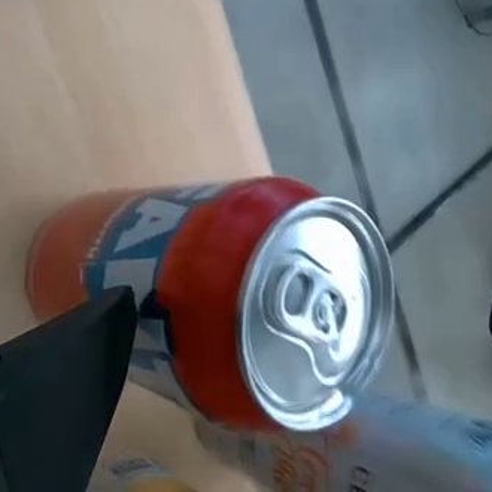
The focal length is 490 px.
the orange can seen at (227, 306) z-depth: 9.9 cm.
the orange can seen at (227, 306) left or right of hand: Left.
